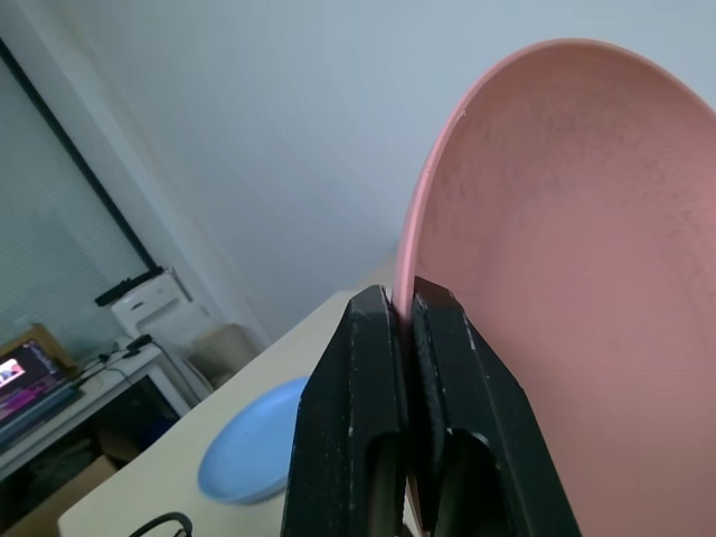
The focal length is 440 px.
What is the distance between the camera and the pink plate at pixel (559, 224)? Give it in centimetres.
That's 13.9 cm.
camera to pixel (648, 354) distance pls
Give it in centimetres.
Around 14.5 cm.
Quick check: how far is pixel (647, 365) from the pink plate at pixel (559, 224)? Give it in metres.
Around 0.055 m.
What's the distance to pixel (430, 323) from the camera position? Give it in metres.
Around 0.073 m.
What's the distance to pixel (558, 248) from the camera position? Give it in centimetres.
Roughly 13.6 cm.
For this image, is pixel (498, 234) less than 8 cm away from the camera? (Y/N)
N
